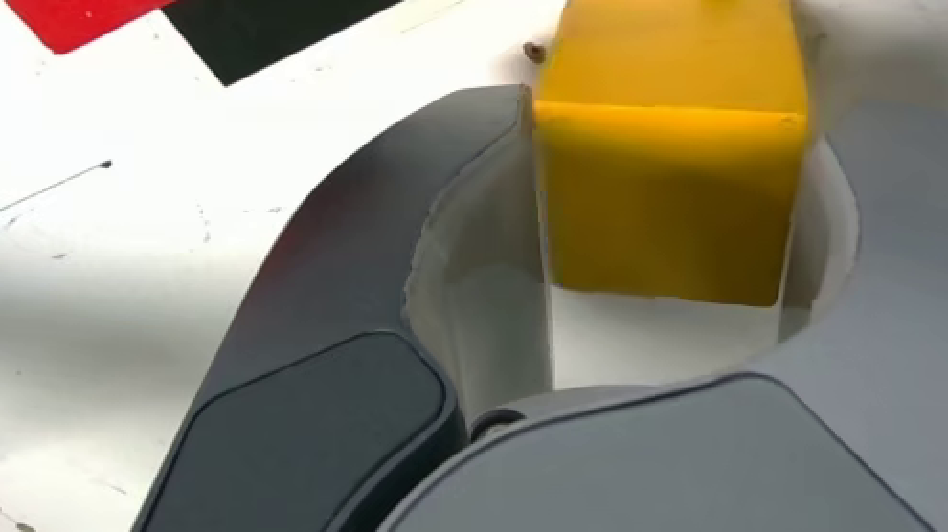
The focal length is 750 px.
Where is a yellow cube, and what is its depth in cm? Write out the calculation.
Pixel: (671, 111)
Endpoints: (539, 149), (803, 149)
Apparent span = 803 − 539 = 264 px
Actual span ≈ 3.7 cm
Distance = focal length × actual span ÷ apparent span = 750 × 3.7 ÷ 264 = 10.5 cm
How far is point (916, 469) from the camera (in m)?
0.06
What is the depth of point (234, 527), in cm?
6.0
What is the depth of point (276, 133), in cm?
18.0
